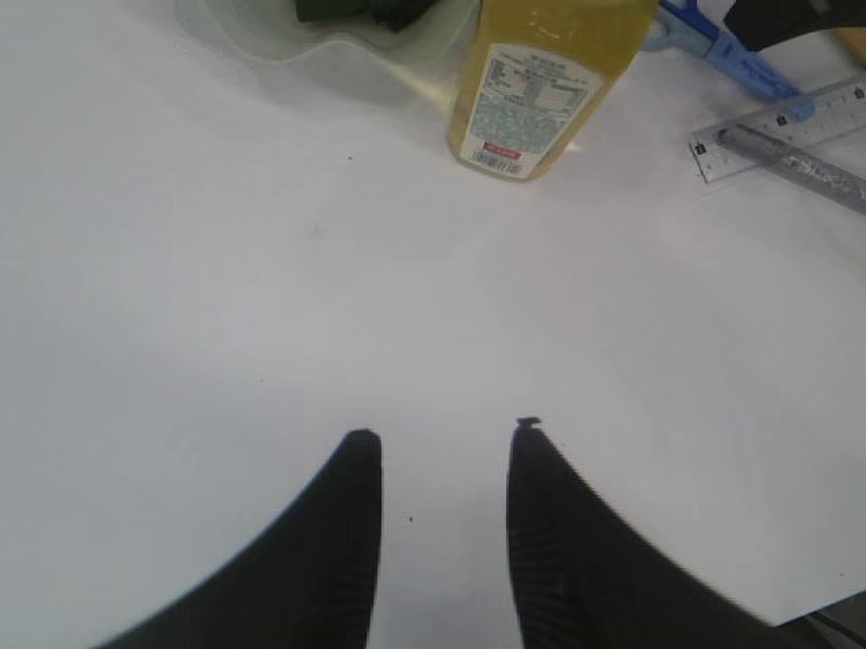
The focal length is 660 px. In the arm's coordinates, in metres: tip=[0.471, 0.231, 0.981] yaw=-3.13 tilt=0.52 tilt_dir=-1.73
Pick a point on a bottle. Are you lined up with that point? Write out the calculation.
Bottle: pixel (540, 81)
Spot straight below the gripper: (397, 427)
Offset right in the picture: about 0.047 m
Offset up in the picture: about 0.131 m
Picture right, in the arm's axes = (cos(yaw), sin(yaw)) = (cos(-3.13), sin(-3.13)) = (-1.000, -0.012)
Picture up, in the arm's axes = (-sin(yaw), cos(yaw)) = (0.012, -1.000)
Move = offset right * picture right + offset up * picture up = 0.047 * (-1.000, -0.012) + 0.131 * (0.012, -1.000) = (-0.045, -0.132) m
Target = tip + move = (0.471, 0.231) + (-0.045, -0.132) = (0.426, 0.099) m
Length of the move = sqrt((-0.045)^2 + (-0.132)^2) = 0.139 m
Lined up (within 0.02 m)? 0.139 >= 0.02, so no
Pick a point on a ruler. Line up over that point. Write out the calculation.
Ruler: pixel (778, 130)
Spot straight below the gripper: (397, 427)
Offset right in the picture: about 0.209 m
Offset up in the picture: about 0.165 m
Picture right, in the arm's axes = (cos(yaw), sin(yaw)) = (cos(-3.13), sin(-3.13)) = (-1.000, -0.012)
Picture up, in the arm's axes = (-sin(yaw), cos(yaw)) = (0.012, -1.000)
Move = offset right * picture right + offset up * picture up = 0.209 * (-1.000, -0.012) + 0.165 * (0.012, -1.000) = (-0.207, -0.168) m
Target = tip + move = (0.471, 0.231) + (-0.207, -0.168) = (0.264, 0.063) m
Length of the move = sqrt((-0.207)^2 + (-0.168)^2) = 0.267 m
Lined up already (within 0.02 m)? 0.267 >= 0.02, so no
